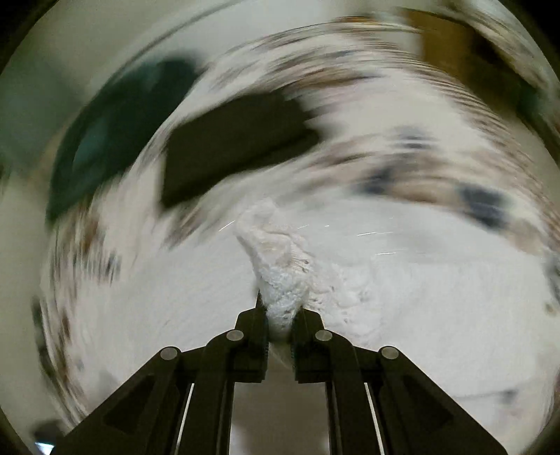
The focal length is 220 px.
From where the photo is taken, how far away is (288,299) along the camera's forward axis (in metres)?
0.099

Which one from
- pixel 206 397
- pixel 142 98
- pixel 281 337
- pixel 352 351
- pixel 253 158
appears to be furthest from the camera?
pixel 142 98

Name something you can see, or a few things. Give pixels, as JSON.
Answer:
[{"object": "spread cloth", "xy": [420, 298]}]

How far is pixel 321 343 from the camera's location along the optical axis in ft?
0.242

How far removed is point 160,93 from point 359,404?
68.6 cm

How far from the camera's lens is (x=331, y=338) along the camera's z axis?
0.248 feet

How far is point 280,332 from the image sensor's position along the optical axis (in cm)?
9.6

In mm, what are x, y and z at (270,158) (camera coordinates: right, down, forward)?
(-9, -100, 262)

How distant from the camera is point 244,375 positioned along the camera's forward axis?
0.064m

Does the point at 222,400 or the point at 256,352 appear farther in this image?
the point at 256,352

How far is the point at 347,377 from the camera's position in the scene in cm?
5.4

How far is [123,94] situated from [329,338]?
63.2 cm

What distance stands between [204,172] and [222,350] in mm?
263

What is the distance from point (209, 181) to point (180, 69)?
0.557 meters

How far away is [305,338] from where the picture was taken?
0.080 meters

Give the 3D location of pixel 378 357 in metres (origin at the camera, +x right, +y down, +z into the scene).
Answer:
(0.037, 0.044, 0.064)

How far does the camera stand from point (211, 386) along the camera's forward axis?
5.1 centimetres

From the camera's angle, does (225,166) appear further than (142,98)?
No
